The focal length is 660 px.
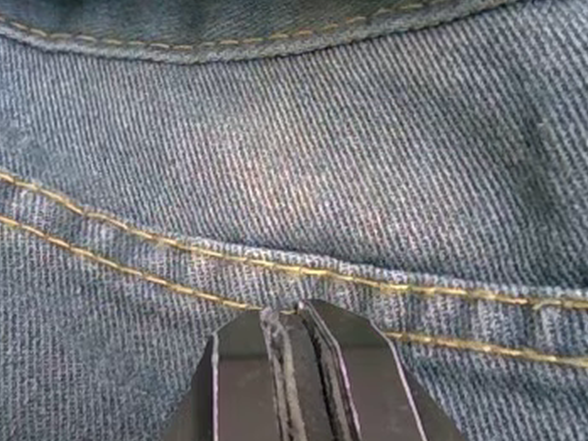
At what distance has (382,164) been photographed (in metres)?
0.10

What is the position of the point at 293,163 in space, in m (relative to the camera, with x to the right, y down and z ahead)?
(0.000, -0.009, 0.106)

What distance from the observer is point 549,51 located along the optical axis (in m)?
0.09

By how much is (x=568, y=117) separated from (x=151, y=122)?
66 mm

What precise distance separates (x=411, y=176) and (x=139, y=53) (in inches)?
2.22

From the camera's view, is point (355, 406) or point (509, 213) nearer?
point (355, 406)

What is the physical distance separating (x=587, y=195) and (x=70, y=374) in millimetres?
77

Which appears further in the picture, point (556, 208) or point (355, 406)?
point (556, 208)

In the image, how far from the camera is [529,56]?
0.303ft

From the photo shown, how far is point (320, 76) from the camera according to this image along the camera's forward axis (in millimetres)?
109

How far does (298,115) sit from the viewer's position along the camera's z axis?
10.9cm

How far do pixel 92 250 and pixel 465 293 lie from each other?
0.187 ft

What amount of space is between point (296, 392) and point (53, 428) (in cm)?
4.6

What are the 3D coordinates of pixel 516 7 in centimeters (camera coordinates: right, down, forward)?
(3.0, -2.9, 9.5)

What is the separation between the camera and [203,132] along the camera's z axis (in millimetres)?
113

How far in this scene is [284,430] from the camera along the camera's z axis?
6.5cm

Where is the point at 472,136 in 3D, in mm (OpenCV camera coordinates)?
(25, -12, 98)

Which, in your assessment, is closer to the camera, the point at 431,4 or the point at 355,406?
the point at 355,406

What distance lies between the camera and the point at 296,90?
4.34 inches

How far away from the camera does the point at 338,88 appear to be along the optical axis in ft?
0.35
